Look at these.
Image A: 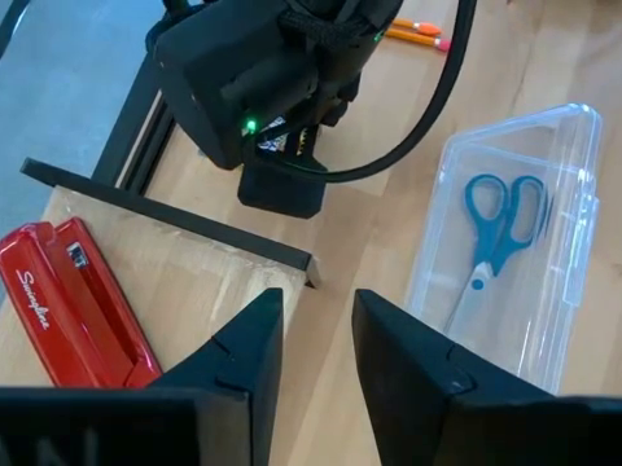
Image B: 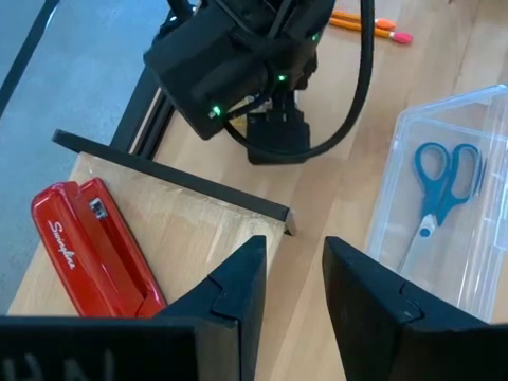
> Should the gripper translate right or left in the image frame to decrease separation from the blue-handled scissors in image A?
right
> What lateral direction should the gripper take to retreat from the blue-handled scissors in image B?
left
